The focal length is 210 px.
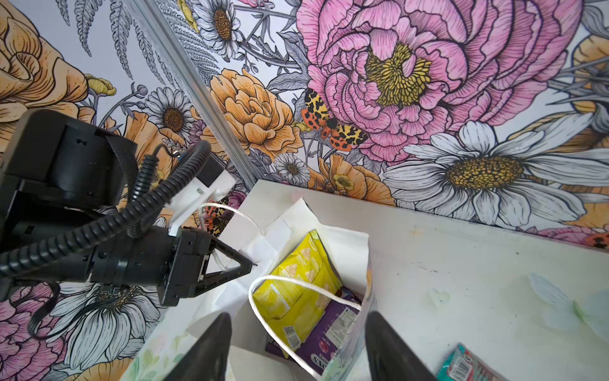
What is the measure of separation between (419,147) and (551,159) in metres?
0.171

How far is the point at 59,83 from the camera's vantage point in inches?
14.16

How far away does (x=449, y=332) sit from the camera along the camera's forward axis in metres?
0.366

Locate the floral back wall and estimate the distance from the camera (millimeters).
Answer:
(428,82), 313 millimeters

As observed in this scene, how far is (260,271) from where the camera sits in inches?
11.85

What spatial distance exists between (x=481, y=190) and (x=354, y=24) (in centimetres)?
35.4

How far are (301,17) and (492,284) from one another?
0.536 m

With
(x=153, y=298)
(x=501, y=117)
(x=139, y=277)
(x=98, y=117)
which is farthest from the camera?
(x=153, y=298)

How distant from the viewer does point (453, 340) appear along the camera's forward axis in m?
0.358

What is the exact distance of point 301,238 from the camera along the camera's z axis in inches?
13.19

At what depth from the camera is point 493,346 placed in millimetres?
340

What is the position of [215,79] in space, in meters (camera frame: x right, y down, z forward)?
(-0.200, -0.265, 0.509)

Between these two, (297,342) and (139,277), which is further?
(297,342)

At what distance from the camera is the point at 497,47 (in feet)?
0.833

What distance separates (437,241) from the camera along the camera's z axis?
1.503 feet

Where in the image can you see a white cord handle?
(250, 296)

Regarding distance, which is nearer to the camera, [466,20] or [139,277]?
[139,277]

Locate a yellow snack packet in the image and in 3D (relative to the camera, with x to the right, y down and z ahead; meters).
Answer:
(306, 263), at (0.012, 0.092, 0.328)

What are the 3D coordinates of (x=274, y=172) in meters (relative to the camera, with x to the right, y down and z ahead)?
(-0.079, -0.081, 0.695)

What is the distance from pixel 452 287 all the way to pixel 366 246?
0.272 metres
